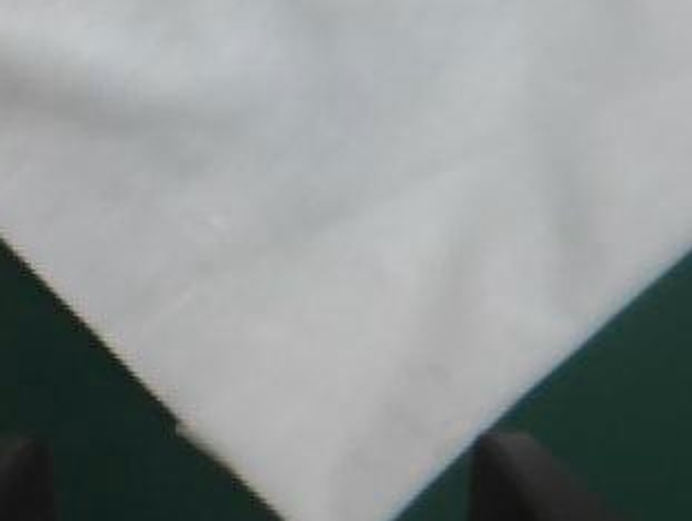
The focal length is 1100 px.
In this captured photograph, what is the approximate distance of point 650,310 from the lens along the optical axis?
0.22 m

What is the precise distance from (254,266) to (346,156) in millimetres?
26

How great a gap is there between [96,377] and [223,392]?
0.02 metres

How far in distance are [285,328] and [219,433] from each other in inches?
0.97

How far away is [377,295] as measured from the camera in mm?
209

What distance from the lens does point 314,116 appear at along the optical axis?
0.652ft

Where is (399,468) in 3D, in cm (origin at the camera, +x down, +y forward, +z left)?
(4.1, 22.0, -1.0)

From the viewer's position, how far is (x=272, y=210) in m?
0.20

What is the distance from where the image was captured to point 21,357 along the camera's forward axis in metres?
0.20

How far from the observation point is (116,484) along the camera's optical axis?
21.1 cm

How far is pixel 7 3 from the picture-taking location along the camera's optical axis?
18.3 cm

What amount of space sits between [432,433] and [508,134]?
6.0 centimetres

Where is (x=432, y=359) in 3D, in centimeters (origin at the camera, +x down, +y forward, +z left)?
(1.9, 21.4, -1.6)

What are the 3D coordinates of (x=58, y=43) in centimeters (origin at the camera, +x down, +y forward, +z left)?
(-3.8, 18.6, 5.0)

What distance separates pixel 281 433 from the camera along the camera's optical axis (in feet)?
0.70

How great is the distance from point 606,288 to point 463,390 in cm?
3.3

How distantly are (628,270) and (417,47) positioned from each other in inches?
2.31

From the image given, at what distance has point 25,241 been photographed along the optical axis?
7.71 inches
